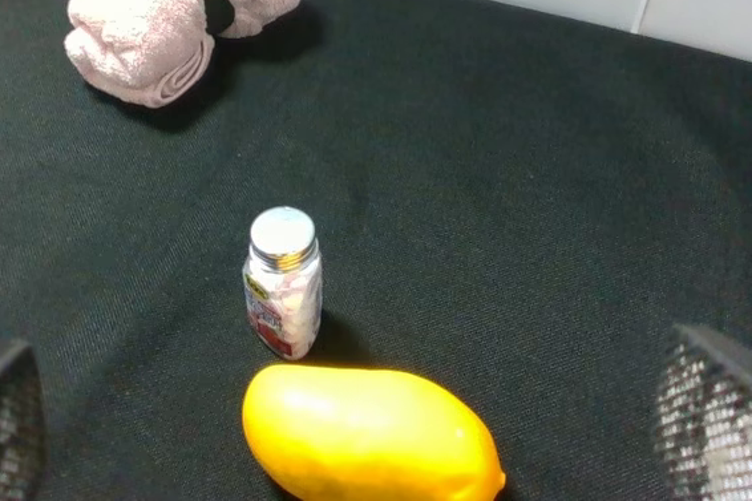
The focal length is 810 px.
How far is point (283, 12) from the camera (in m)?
0.599
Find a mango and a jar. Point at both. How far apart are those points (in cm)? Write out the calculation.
Mango: at (334, 433), depth ≈ 35.1 cm
Jar: at (283, 261), depth ≈ 37.6 cm
Offset in the image plane ≈ 7.6 cm
Depth offset = 37.6 - 35.1 = 2.5 cm
Total distance = √(offset in the image plane² + depth offset²) = √(7.6² + 2.5²) = 8.0 cm
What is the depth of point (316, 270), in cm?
39.7
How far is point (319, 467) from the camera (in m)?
0.348
